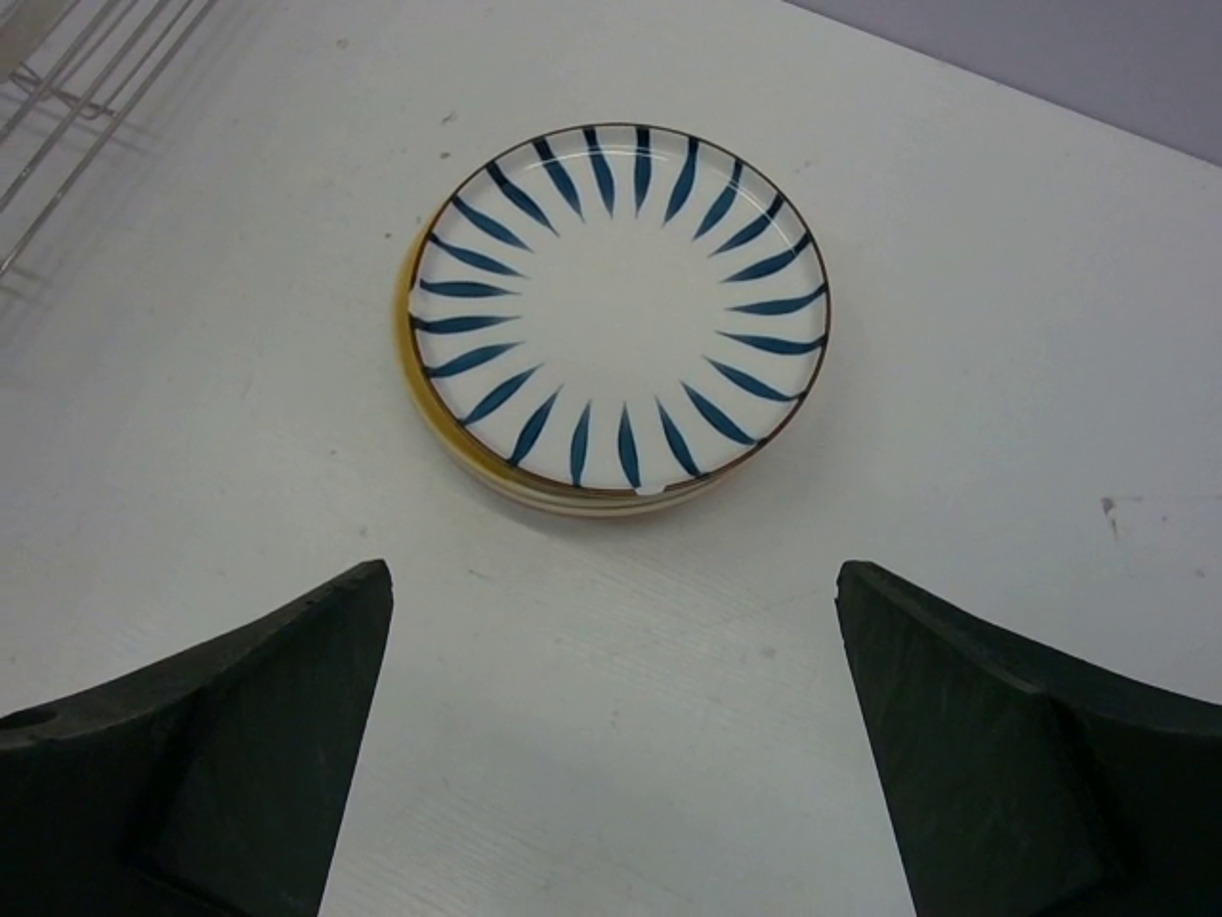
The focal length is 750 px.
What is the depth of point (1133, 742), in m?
0.063
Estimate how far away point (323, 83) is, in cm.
46.4
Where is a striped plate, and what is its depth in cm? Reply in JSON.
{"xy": [613, 306], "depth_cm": 38.0}
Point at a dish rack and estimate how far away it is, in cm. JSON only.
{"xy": [83, 62], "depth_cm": 46.2}
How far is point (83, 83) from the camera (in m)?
0.457
